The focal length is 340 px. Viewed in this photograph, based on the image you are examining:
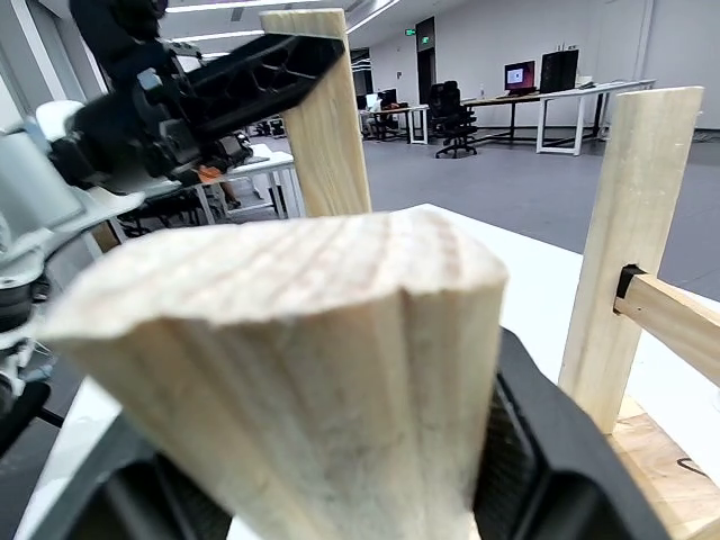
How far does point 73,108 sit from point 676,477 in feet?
1.328

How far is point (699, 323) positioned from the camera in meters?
0.148

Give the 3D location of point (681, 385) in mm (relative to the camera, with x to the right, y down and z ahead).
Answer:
(271, 80, 285)

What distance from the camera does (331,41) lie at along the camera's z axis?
5.82 inches

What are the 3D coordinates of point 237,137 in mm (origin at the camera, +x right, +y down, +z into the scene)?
(-63, -80, 179)

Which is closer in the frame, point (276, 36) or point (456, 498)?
point (456, 498)

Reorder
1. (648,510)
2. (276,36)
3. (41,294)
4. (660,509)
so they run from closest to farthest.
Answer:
(648,510) → (276,36) → (660,509) → (41,294)

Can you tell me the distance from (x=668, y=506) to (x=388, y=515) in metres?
0.228

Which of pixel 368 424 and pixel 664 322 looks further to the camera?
pixel 664 322

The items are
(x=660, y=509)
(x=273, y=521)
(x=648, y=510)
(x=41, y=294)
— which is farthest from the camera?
(x=41, y=294)

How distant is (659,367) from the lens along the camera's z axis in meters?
0.304

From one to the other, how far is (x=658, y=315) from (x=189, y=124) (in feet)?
0.798

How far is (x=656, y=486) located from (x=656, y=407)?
89mm

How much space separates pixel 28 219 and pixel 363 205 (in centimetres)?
18.2

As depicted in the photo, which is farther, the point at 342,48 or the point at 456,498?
the point at 342,48

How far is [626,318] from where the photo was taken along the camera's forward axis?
0.667 feet

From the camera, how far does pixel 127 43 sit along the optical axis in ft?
0.485

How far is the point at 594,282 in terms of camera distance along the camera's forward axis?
0.194 m

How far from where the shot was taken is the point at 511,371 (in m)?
0.062

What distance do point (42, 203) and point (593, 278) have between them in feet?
0.995

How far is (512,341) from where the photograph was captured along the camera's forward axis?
7.0 centimetres

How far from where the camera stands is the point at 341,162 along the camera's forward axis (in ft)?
0.576

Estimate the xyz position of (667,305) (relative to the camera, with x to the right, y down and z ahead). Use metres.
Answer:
(0.148, 0.007, 0.163)
